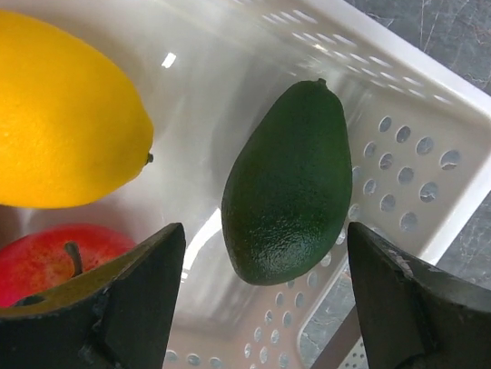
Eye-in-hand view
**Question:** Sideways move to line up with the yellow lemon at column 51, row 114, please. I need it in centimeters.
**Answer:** Left by 6.7 centimetres

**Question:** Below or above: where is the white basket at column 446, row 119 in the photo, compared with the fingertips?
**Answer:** Above

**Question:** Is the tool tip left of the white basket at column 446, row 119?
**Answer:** Yes

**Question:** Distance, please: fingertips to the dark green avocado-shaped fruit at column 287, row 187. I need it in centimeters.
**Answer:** 2.0 centimetres

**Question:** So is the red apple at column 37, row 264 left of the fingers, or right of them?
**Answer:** Left

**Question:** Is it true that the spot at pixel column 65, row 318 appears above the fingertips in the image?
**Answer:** No

